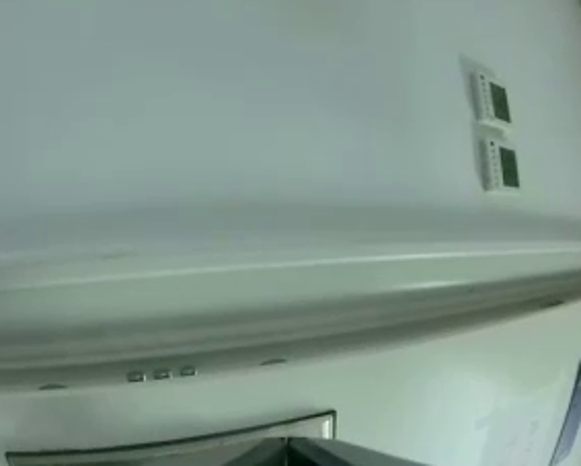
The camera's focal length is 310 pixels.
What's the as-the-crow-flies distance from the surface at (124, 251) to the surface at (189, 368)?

Approx. 134mm

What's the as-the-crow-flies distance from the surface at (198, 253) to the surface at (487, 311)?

Approx. 425mm

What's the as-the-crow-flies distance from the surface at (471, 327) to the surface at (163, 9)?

Approx. 568mm

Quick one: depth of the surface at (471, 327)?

Approx. 380mm

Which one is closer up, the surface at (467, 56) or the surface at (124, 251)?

The surface at (124, 251)

